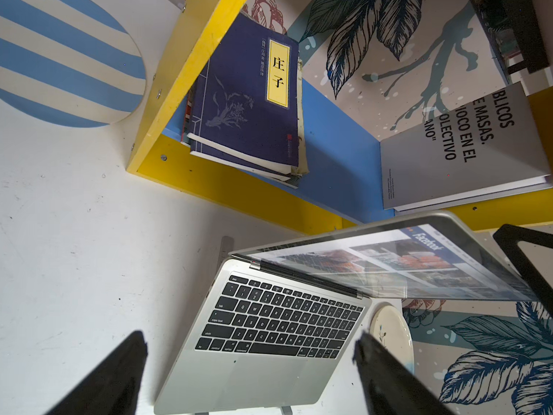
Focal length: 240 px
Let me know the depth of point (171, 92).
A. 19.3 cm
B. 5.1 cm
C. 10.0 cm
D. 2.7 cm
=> A.
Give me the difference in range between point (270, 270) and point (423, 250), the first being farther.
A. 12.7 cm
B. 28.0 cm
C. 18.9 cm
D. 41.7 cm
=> A.
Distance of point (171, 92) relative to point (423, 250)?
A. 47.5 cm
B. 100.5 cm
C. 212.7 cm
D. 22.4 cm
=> D.
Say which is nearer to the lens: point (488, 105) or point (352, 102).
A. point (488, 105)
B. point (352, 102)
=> A.
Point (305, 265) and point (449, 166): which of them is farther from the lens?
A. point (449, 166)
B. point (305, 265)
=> A.
